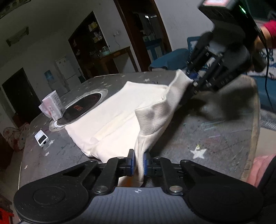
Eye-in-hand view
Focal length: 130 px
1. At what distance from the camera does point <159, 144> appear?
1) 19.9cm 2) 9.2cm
1)
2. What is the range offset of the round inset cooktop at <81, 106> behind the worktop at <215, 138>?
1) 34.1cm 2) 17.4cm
1)
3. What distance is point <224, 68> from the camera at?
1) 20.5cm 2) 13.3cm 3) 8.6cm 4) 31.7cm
2)
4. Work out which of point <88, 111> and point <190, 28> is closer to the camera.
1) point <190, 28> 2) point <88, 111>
2)
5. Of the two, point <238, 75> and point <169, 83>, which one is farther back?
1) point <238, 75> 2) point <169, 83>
2)
